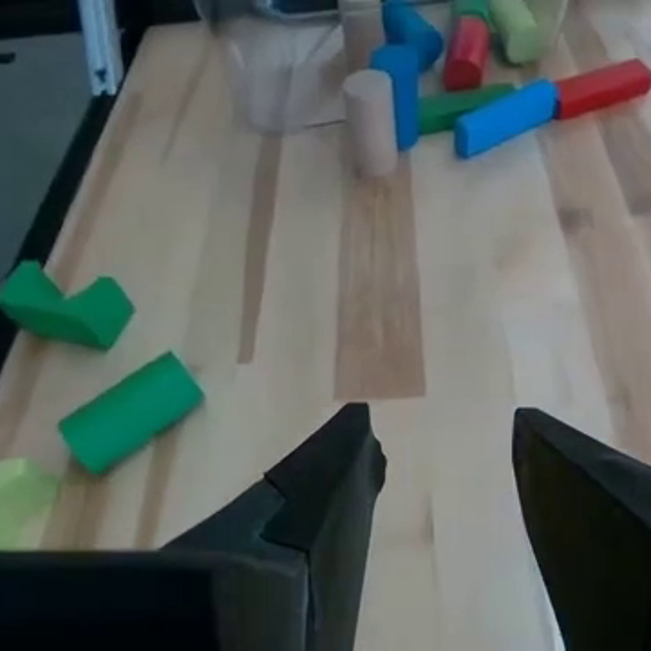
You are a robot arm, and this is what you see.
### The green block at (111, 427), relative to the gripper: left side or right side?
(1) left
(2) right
1

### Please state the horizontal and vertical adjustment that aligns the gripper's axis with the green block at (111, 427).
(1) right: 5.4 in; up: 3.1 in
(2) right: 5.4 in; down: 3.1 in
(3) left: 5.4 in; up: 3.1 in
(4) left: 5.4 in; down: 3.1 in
4

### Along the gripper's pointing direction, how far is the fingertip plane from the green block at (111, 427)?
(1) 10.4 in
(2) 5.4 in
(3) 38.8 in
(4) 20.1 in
2

